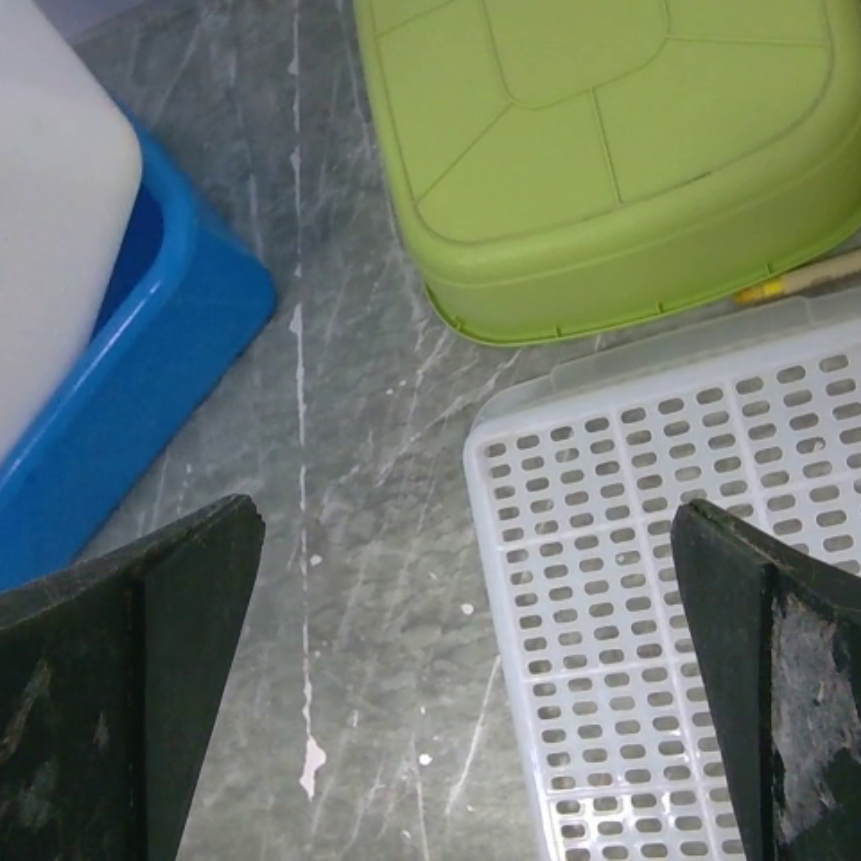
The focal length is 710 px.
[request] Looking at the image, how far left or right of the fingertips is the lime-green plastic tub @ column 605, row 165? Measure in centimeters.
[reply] Right by 5.6 centimetres.
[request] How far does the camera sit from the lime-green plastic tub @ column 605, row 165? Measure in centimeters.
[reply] 33.5 centimetres.
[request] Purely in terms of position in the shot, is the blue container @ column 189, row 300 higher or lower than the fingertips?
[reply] Higher.
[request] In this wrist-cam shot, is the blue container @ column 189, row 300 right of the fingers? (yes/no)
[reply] No.
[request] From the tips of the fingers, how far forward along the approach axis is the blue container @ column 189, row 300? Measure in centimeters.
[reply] 23.0 centimetres.
